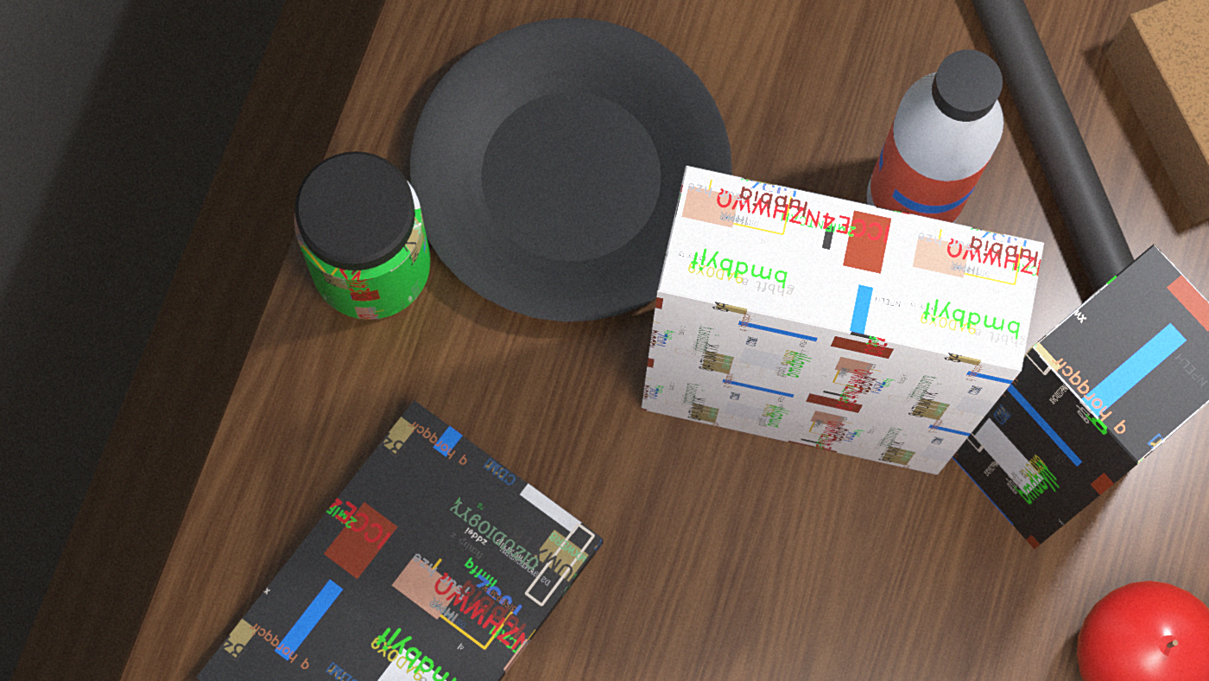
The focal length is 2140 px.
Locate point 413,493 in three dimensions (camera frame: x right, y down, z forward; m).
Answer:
(-0.095, 0.076, 1.058)

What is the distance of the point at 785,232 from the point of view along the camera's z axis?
0.893m

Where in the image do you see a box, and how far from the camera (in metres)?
[1094,397], 0.881 metres

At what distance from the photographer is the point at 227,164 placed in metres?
1.775

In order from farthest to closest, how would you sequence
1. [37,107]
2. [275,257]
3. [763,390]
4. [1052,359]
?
[275,257] > [37,107] > [763,390] > [1052,359]

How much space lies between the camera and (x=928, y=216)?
3.513ft

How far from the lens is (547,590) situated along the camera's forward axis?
1047 millimetres

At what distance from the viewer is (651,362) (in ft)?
3.264

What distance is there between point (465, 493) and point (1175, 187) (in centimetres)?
40.4

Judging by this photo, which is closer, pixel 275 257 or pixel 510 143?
pixel 510 143

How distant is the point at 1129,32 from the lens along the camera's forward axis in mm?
1102

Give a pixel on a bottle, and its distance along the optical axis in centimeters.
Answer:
(940,139), 99.1 centimeters

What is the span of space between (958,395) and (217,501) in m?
0.379

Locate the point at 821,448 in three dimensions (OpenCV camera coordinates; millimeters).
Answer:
(110, 55, 1081)

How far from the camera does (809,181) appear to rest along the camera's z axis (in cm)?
112.1

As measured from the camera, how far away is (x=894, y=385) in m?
0.941

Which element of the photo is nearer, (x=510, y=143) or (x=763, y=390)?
(x=763, y=390)

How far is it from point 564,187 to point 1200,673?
397mm

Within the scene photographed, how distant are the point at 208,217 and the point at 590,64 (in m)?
0.714
